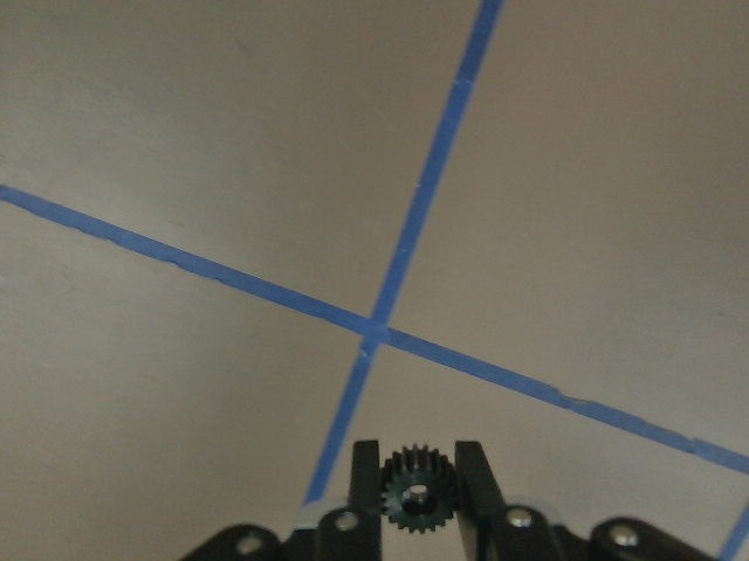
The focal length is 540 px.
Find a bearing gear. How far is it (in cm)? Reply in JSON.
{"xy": [425, 473], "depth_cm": 14.3}
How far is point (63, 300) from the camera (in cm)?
30.3
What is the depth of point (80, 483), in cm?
32.8
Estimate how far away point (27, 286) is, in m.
0.302
